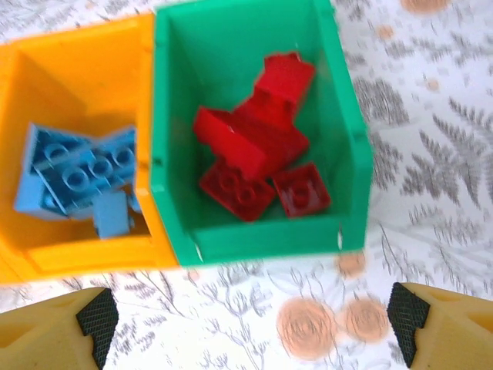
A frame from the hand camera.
Q1. The blue legos seen at [77, 173], left of the hand or right of it?
A1. Left!

Q2. Robot, how far are your fingertips from the green container seen at [254, 243]? Report lengths in millimeters.
A2. 94mm in a straight line.

Q3. The blue legos seen at [77, 173] — how far ahead of the fingertips along the approach axis? Report lengths in millimeters.
A3. 106mm or so.

